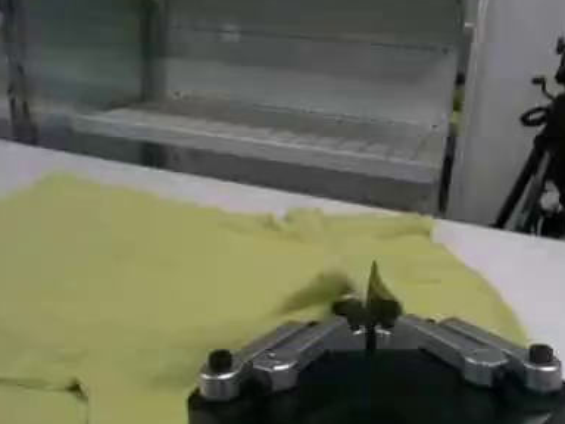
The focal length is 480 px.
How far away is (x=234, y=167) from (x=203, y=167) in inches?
4.22

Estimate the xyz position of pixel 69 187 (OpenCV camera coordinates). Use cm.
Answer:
(-22.3, -2.6, 54.4)

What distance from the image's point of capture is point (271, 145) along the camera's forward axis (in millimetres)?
1074

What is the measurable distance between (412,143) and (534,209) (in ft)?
1.068

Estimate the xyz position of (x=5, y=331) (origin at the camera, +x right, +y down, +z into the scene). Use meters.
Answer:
(-0.180, 0.078, 0.342)

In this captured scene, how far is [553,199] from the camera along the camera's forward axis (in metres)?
0.953

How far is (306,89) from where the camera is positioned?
4.440 feet

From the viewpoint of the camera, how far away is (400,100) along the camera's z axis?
49.55 inches

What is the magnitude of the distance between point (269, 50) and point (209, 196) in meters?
0.883

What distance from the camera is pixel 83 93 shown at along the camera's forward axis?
4.298 ft

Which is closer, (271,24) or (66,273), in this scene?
(66,273)

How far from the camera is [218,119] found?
1.285 meters

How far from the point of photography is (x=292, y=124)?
4.140 feet

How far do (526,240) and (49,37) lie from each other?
3.708ft

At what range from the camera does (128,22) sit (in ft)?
4.556

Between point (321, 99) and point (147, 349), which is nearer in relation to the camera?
point (147, 349)

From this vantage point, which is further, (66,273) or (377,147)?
(377,147)
